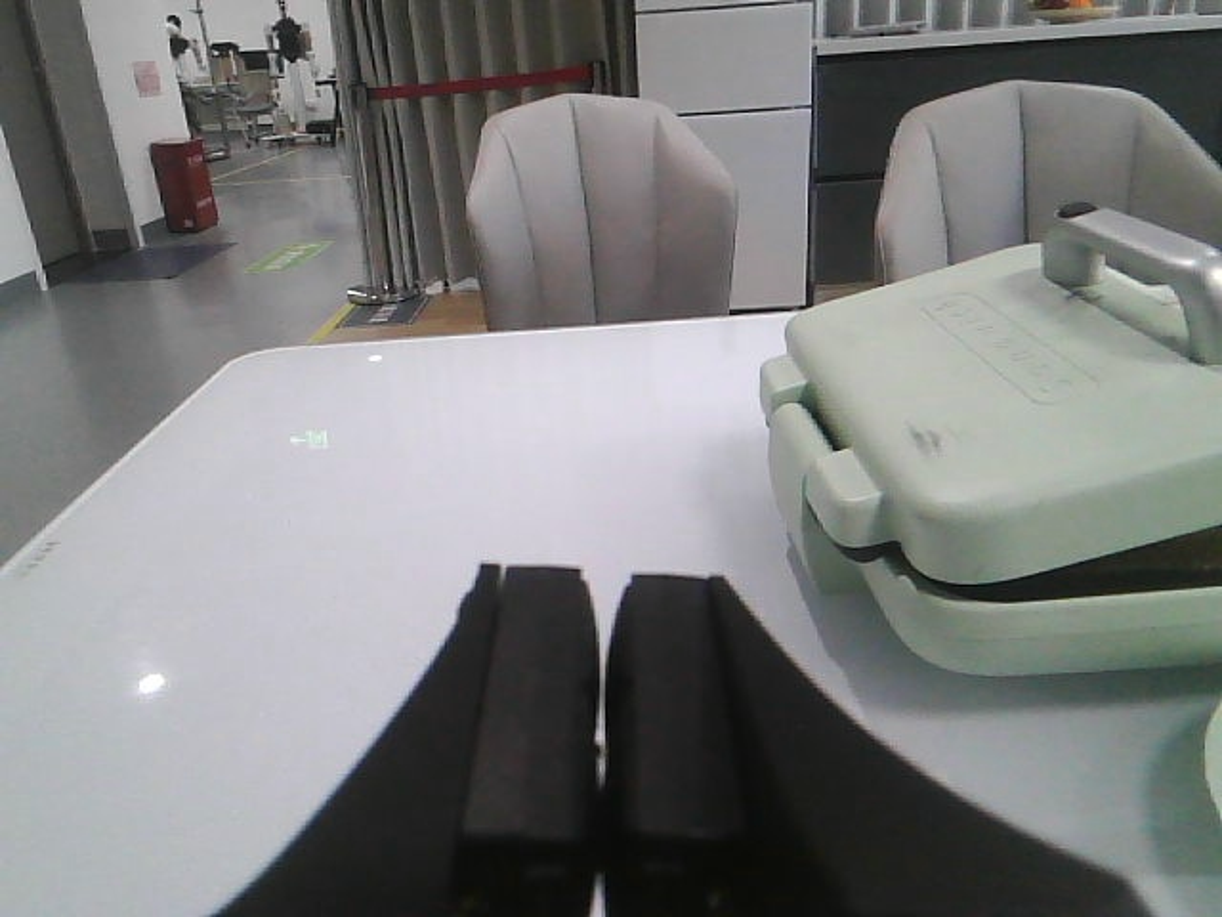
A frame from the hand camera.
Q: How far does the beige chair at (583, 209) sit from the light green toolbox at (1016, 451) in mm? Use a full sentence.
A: Taking depth into account, the light green toolbox at (1016, 451) and the beige chair at (583, 209) are 1421 mm apart.
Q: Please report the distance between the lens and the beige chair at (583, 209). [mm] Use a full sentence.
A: From the lens, the beige chair at (583, 209) is about 1702 mm away.
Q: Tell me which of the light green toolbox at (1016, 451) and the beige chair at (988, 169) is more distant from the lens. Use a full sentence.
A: Of the light green toolbox at (1016, 451) and the beige chair at (988, 169), the one sitting further away is the beige chair.
